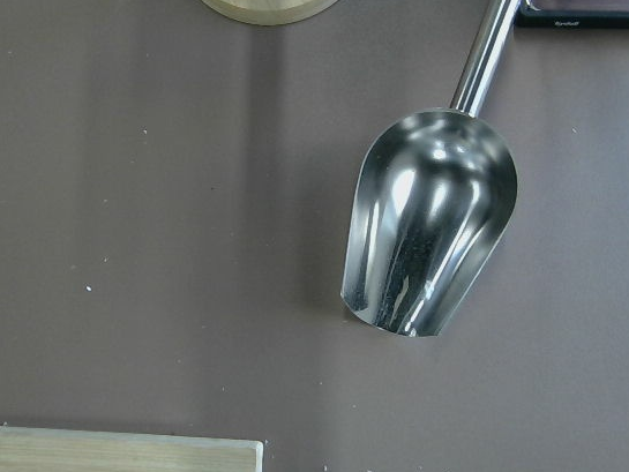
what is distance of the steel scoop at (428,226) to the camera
13.4 inches
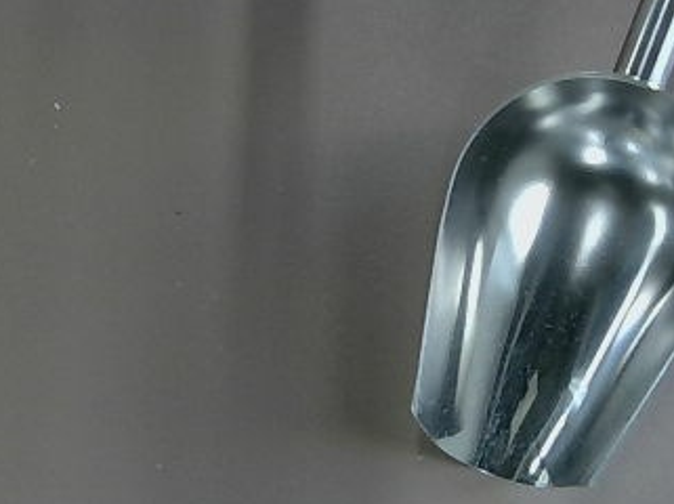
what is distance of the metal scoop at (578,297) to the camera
13.2 inches
